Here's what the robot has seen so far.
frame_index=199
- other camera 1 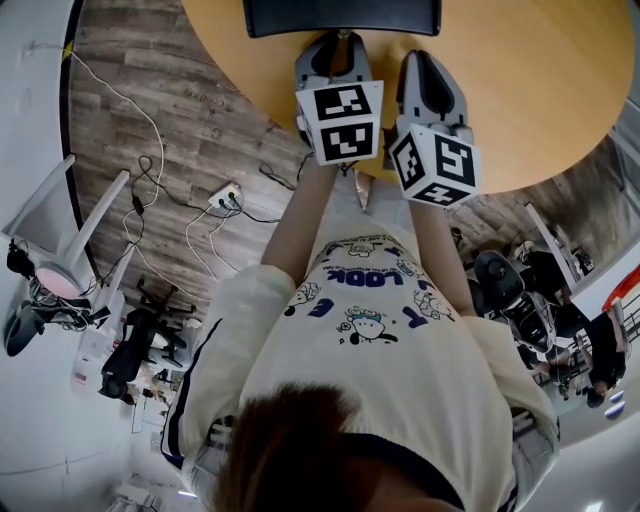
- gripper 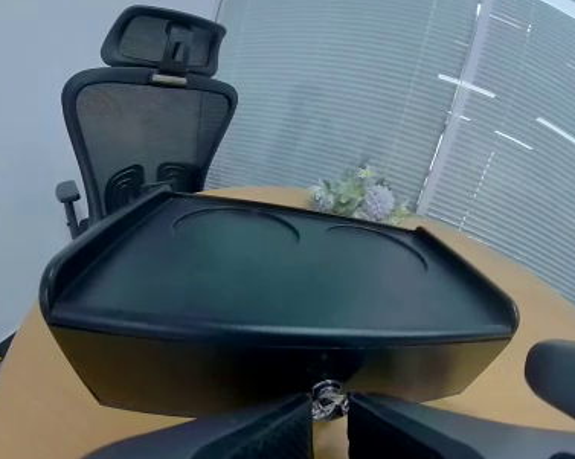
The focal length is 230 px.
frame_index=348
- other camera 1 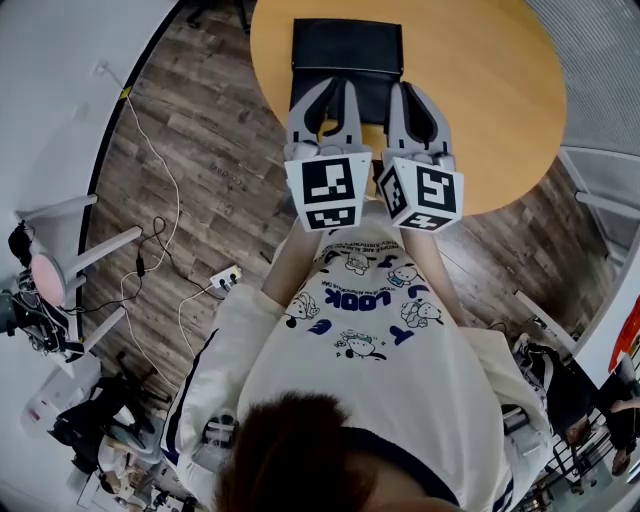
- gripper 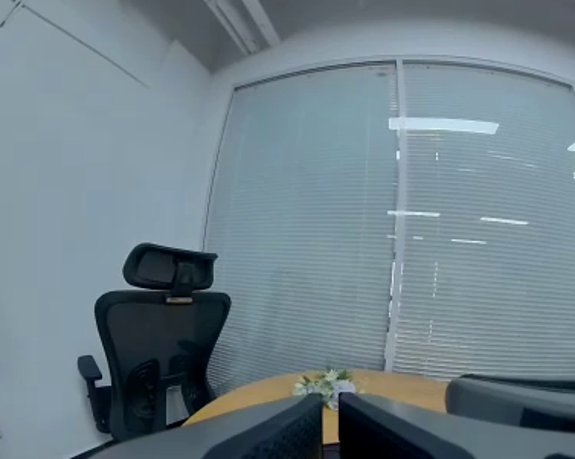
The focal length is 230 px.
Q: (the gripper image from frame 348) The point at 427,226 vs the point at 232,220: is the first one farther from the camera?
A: No.
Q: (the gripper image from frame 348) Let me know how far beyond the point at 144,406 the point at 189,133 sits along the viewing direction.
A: 0.84 metres.
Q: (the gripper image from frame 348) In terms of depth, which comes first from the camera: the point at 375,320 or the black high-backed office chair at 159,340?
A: The black high-backed office chair at 159,340.
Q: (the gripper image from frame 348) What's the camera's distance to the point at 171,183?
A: 1.34 metres.
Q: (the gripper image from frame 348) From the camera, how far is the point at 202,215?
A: 1.32 metres.
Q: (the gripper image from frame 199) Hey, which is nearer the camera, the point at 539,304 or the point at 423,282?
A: The point at 423,282.
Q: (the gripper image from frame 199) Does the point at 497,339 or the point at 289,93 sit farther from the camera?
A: The point at 289,93.
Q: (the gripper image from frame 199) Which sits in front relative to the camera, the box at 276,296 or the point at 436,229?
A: The box at 276,296.
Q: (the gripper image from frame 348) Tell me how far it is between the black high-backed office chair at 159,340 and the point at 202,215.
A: 0.76 metres.
